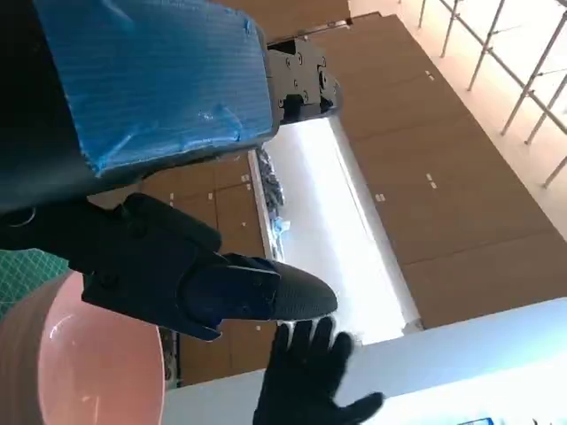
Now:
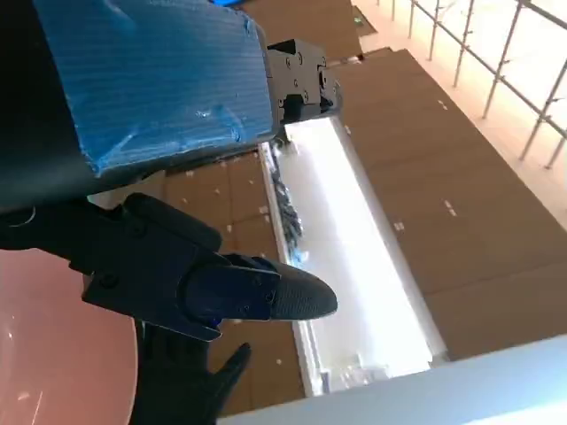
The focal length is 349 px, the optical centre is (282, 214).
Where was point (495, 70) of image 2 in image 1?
[484, 41]
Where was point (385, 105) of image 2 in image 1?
[372, 74]
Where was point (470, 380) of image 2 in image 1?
[441, 347]
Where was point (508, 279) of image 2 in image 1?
[482, 251]
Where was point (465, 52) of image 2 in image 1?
[455, 21]
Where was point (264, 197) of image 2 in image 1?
[246, 165]
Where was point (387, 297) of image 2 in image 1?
[366, 267]
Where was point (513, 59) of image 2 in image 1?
[502, 30]
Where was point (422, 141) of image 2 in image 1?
[407, 112]
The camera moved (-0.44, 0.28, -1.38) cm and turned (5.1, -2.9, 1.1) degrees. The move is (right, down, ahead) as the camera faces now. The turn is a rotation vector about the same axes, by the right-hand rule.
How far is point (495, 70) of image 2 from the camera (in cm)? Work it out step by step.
Same point in image 1: (484, 41)
Lens distortion: small
With the camera's turn undone = (484, 41) rotated by (-5.1, 2.9, -1.1) degrees = (496, 70)
Parallax in x = 496 - 495 = 1 px, too small to triangulate
Estimated depth ≈ 269.4 cm
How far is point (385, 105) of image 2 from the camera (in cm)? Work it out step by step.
Same point in image 1: (372, 74)
Lens distortion: small
With the camera's turn undone = (372, 74) rotated by (-5.1, 2.9, -1.1) degrees = (386, 105)
Parallax in x = 386 - 385 = 1 px, too small to triangulate
Estimated depth ≈ 235.9 cm
